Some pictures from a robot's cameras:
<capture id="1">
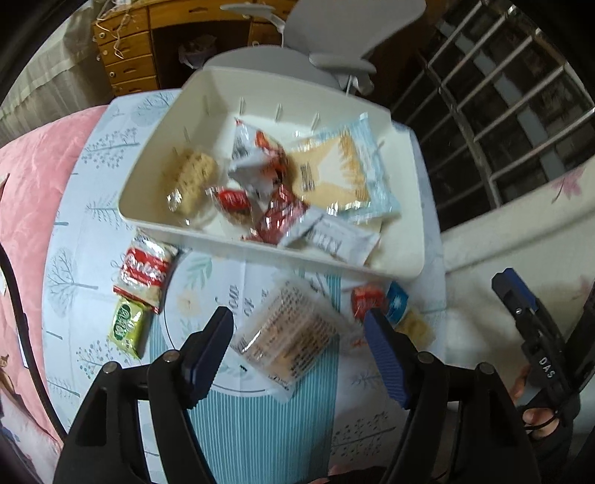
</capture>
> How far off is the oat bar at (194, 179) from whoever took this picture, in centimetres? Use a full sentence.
From the lens, the oat bar at (194, 179) is about 24.0 centimetres away.
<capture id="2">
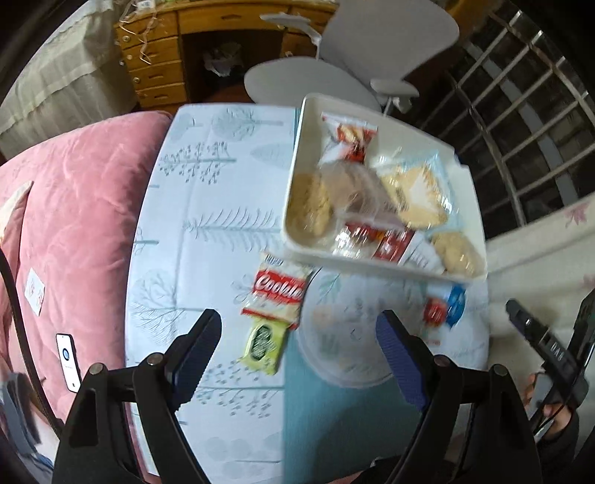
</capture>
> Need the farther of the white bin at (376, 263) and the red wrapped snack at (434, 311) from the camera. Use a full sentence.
Out of the white bin at (376, 263) and the red wrapped snack at (434, 311), the one further from the camera is the red wrapped snack.
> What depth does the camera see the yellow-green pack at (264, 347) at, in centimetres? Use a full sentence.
The yellow-green pack at (264, 347) sits 24.8 centimetres from the camera.
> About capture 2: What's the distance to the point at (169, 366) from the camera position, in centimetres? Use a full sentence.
Along the camera's viewing axis, the point at (169, 366) is 6.6 centimetres out.
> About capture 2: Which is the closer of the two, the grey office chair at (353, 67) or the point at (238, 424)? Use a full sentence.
Of the point at (238, 424) and the grey office chair at (353, 67), the one nearer the lens is the point at (238, 424).
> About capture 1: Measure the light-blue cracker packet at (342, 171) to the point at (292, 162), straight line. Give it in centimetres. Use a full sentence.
In the real scene, the light-blue cracker packet at (342, 171) and the point at (292, 162) are separated by 6.5 centimetres, point to point.
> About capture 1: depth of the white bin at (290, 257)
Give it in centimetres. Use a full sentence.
The white bin at (290, 257) has a depth from the camera of 20.1 centimetres.
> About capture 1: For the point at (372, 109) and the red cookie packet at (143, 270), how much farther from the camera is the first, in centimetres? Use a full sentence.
Relative to the camera, the point at (372, 109) is deeper than the red cookie packet at (143, 270) by 5.0 centimetres.
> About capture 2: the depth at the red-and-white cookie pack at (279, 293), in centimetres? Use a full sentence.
Relative to the camera, the red-and-white cookie pack at (279, 293) sits at a depth of 27.1 centimetres.
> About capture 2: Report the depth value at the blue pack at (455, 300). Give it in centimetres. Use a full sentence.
The z-distance from the camera to the blue pack at (455, 300) is 30.8 centimetres.
